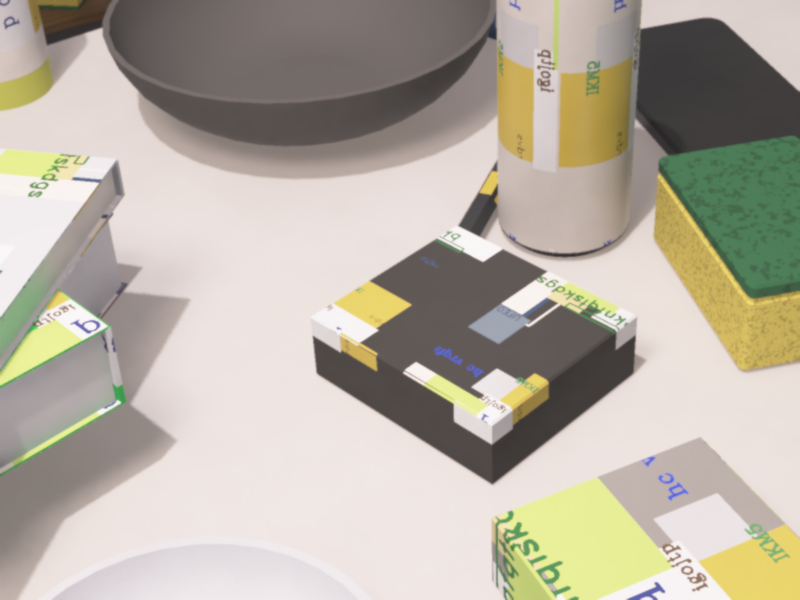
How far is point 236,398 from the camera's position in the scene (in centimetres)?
51.4

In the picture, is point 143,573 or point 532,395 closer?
point 143,573

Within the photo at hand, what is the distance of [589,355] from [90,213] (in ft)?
0.569

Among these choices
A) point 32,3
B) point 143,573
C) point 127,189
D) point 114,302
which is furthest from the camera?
point 32,3

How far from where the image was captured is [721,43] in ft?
2.275

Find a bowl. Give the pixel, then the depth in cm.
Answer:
[295,62], 70.7 cm

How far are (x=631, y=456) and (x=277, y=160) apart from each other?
0.780 feet

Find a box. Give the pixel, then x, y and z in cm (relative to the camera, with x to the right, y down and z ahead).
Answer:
(475, 350), at (2.5, 1.7, 48.5)

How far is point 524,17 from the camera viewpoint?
1.683 ft

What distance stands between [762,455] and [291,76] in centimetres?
32.0

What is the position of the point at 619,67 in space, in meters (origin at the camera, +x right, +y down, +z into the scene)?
(0.080, -0.085, 0.524)

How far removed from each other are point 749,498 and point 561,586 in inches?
2.59

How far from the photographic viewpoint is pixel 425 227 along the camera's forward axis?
0.594 metres

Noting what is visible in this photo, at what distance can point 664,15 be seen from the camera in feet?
2.422

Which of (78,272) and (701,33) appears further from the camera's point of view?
(701,33)

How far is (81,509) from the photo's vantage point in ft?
1.551

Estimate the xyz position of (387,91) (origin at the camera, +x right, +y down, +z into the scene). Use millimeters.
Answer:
(-5, -86, 595)

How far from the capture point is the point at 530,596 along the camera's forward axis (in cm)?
41.2

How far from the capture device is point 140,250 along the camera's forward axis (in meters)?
0.591
